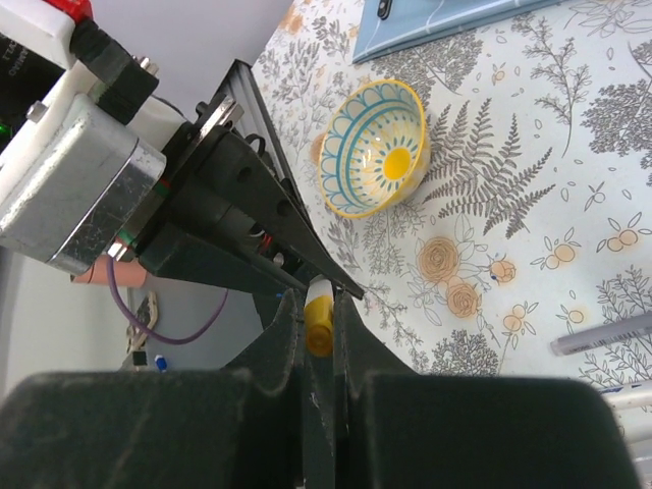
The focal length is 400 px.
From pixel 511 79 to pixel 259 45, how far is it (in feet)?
1.566

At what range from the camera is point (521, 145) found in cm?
30.4

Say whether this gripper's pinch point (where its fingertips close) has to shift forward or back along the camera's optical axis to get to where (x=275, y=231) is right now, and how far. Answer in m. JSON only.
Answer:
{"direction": "forward", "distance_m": 0.040}

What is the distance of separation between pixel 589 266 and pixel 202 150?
0.249 metres

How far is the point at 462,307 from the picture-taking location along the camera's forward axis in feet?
1.049

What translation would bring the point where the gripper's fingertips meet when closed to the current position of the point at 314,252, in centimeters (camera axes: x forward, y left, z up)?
(5.6, 0.5, 1.8)

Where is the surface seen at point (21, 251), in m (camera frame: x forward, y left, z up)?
(0.097, 0.075, -0.001)

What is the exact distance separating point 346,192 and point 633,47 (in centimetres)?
23.6

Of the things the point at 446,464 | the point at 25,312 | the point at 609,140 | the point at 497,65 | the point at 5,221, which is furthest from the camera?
the point at 25,312

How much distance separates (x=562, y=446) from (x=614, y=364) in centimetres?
26.9

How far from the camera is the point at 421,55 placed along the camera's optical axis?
38.9 centimetres

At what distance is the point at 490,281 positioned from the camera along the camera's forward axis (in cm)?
30.6

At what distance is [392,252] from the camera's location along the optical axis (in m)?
0.379

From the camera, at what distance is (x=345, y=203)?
0.374 m

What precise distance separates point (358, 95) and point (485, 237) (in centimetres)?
17.3

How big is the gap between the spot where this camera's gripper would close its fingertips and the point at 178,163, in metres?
0.077

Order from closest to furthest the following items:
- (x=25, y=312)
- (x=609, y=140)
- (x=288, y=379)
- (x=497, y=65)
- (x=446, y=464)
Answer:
(x=446, y=464)
(x=288, y=379)
(x=609, y=140)
(x=497, y=65)
(x=25, y=312)

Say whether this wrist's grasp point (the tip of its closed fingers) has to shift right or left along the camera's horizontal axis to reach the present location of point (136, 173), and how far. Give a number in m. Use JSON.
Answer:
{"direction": "left", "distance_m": 0.049}

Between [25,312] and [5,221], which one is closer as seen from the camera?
[5,221]

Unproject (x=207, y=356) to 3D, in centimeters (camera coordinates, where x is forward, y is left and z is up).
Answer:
(61.1, 18.2, -16.4)

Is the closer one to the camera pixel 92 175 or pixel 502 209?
pixel 92 175

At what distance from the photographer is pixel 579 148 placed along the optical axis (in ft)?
0.900

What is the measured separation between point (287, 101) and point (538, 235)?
0.387m

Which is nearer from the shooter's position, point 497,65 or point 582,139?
point 582,139

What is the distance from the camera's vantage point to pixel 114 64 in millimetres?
98

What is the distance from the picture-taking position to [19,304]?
6.857ft

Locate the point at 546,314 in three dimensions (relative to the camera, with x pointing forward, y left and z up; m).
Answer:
(0.274, -0.152, -0.045)
